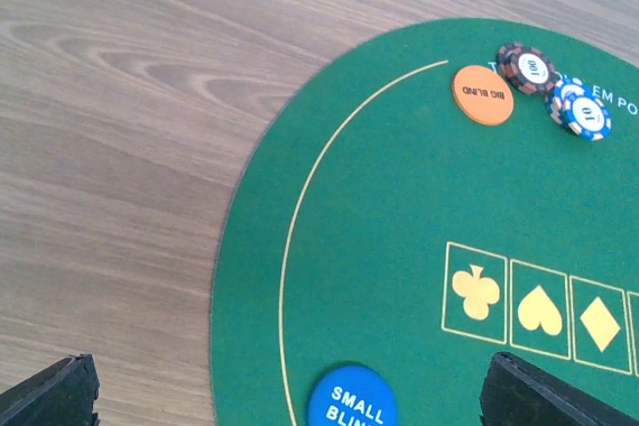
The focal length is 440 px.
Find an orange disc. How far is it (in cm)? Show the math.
Pixel: (483, 95)
Opposite edges: (459, 71), (507, 119)
Size in the image = sqrt((507 - 459)**2 + (119 - 71)**2) = 68 px
True size ~ 5.0 cm
Depth = focal length * true size / size in the image = 440 * 5.0 / 68 = 32.4 cm
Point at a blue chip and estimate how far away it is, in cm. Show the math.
Pixel: (351, 404)
Opposite edges: (308, 417), (397, 417)
Size in the image = 397 - 308 = 89 px
True size ~ 4.8 cm
Depth = focal length * true size / size in the image = 440 * 4.8 / 89 = 23.7 cm
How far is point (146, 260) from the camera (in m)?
0.231
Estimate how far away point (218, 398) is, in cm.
21.5
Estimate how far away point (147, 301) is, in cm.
22.5
